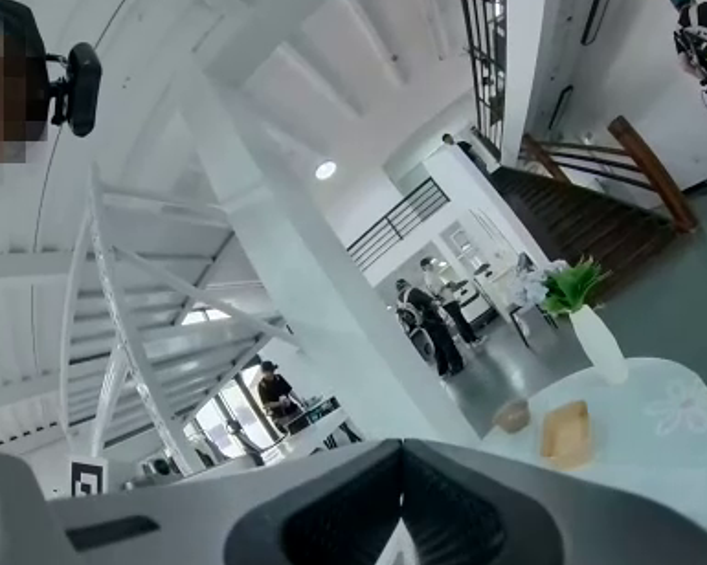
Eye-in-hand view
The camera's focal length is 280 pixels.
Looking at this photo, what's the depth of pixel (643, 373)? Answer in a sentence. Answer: It's roughly 39.3 centimeters from the lens.
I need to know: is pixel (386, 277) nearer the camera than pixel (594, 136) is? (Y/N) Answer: N
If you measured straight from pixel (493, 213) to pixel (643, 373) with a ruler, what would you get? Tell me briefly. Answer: Best guess: 245.5 centimeters.
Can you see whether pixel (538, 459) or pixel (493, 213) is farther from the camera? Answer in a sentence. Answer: Pixel (493, 213) is deeper.
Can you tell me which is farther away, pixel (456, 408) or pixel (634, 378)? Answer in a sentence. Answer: Pixel (456, 408) sits farther back.
